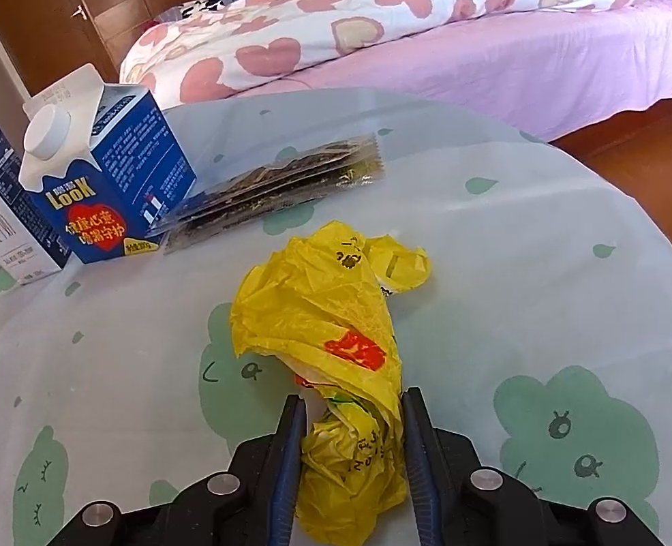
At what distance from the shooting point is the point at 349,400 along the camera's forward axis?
4.36 inches

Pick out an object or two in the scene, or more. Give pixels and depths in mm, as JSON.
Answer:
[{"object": "heart-print quilt", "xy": [388, 3], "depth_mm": 765}, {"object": "yellow bag", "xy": [334, 330], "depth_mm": 122}]

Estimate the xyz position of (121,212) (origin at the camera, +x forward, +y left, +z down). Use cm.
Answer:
(21.3, 12.0, -3.5)

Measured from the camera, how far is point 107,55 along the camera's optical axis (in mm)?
2921

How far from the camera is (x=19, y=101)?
108.56 inches

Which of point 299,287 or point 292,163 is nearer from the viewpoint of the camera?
point 299,287

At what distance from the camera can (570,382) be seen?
10.9 cm

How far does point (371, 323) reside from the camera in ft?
0.41

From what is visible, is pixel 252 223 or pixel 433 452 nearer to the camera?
pixel 433 452

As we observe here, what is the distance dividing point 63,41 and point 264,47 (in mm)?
3393

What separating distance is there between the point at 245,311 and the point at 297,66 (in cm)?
75.1

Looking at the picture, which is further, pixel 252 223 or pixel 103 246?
pixel 103 246

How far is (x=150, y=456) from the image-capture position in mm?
137

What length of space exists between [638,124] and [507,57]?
0.71 m

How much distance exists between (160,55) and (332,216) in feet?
3.10

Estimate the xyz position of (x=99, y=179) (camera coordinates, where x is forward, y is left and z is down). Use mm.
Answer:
(196, 126, -51)

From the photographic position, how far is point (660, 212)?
0.90m

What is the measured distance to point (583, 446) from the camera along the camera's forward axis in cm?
9.5
